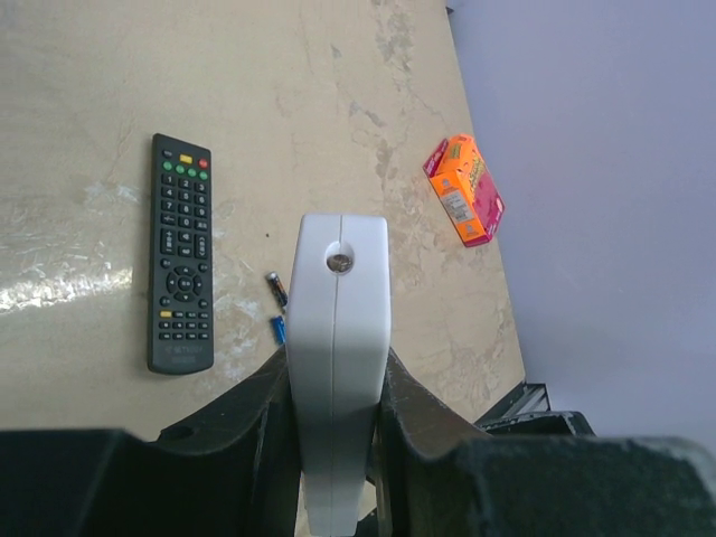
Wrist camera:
Which of the spot at x=568, y=128 or the spot at x=402, y=248 is the shorter distance from the camera?
Answer: spot at x=402, y=248
Depth reading at the spot at x=526, y=369? Give it in cm. Number only.
Answer: 82.6
From where this photo was taken, how far away is the spot at x=28, y=100? Give it in cm. Number only.
Answer: 28.7
What's the spatial distance between the spot at x=402, y=248 and the spot at x=73, y=342? Give it in cm. Number only.
Answer: 37.9
What depth would a depth sensor at the camera report for the spot at x=610, y=357? Give it in cm. Number only.
Answer: 72.9
What's the 3D distance the spot at x=568, y=128 to the spot at x=545, y=139? Give it in cm. Number only.
Answer: 4.1
How far away from the viewer does the spot at x=73, y=342 sit? Give it in cm. Number only.
Answer: 28.5
